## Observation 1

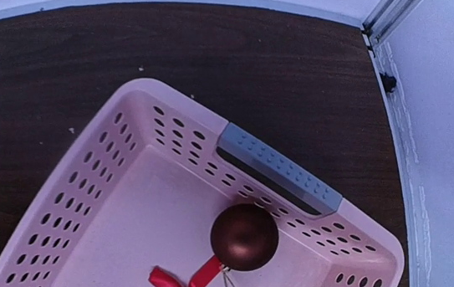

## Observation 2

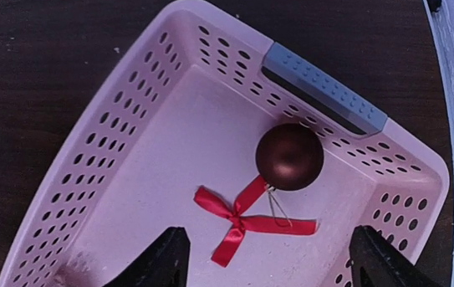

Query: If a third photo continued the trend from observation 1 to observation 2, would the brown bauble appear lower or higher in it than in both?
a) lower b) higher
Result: b) higher
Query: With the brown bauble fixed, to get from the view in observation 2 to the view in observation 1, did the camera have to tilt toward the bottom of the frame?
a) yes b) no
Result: b) no
